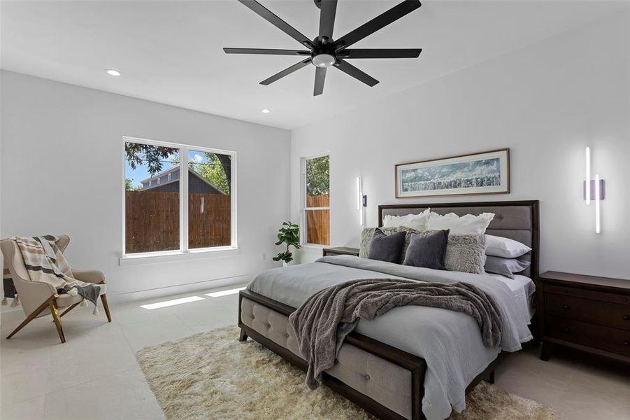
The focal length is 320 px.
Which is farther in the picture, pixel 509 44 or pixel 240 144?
pixel 240 144

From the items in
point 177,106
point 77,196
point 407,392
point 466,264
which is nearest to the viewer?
point 407,392

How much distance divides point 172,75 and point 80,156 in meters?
1.62

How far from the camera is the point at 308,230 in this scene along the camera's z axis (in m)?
6.01

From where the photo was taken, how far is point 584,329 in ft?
8.03

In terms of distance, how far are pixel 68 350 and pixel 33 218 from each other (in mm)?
1818

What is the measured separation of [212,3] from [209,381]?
9.20ft

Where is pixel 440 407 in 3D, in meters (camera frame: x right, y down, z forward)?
(0.59, 0.92, 1.51)

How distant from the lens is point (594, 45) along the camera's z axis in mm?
2756

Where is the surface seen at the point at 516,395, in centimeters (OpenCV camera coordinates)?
(132, 122, 211)

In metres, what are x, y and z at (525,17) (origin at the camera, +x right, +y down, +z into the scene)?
(1.75, -1.60, 2.67)

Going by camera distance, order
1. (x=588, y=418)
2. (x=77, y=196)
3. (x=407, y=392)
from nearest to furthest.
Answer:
(x=407, y=392) → (x=588, y=418) → (x=77, y=196)

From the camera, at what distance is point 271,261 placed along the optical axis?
593 cm

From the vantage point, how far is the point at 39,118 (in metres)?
3.78

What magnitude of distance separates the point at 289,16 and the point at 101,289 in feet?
10.4

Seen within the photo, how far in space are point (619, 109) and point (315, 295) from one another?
9.52ft

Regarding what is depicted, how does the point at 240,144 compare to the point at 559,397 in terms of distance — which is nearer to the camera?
the point at 559,397

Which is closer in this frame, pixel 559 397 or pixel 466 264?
pixel 559 397

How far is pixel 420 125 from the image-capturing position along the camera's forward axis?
407cm

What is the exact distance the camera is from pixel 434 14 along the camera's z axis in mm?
2586

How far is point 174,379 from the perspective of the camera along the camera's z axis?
2.31 meters

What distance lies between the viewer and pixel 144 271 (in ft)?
14.8

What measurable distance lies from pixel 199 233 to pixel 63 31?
10.1 feet
